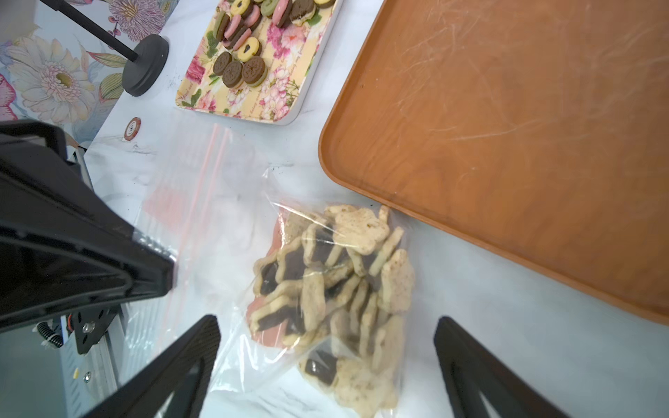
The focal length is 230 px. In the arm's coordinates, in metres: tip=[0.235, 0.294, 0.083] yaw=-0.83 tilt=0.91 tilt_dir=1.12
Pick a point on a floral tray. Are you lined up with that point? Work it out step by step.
Floral tray: at (270, 103)
Where the gripper would land if lowered vertically: (341, 329)
Gap right in the image ≈ -0.093 m
Gap up in the image ≈ 0.190 m
Image right, in the arm's axes = (cos(yaw), sin(yaw)) = (cos(-0.83), sin(-0.83)) = (0.675, -0.738)
Image up, in the arm's axes = (-sin(yaw), cos(yaw)) = (0.738, 0.675)
Move = gap right * image right + gap up * image up = -0.093 * (0.675, -0.738) + 0.190 * (0.738, 0.675) = (0.077, 0.197) m
Goal = tip + move = (0.235, 0.294) + (0.077, 0.197) = (0.312, 0.491) m
Length of the move = sqrt(0.077^2 + 0.197^2) = 0.212 m
Lined up (within 0.02 m)? 0.212 >= 0.02, so no
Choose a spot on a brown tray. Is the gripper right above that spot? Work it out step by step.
Brown tray: at (498, 124)
Where the gripper would land if lowered vertically: (341, 329)
Gap right in the image ≈ 0.089 m
Gap up in the image ≈ 0.107 m
Image right, in the arm's axes = (cos(yaw), sin(yaw)) = (cos(-0.83), sin(-0.83)) = (0.675, -0.738)
Image up, in the arm's axes = (-sin(yaw), cos(yaw)) = (0.738, 0.675)
Move = gap right * image right + gap up * image up = 0.089 * (0.675, -0.738) + 0.107 * (0.738, 0.675) = (0.139, 0.007) m
Goal = tip + move = (0.235, 0.294) + (0.139, 0.007) = (0.374, 0.301) m
Length of the move = sqrt(0.139^2 + 0.007^2) = 0.139 m
Lined up (within 0.02 m)? 0.139 >= 0.02, so no
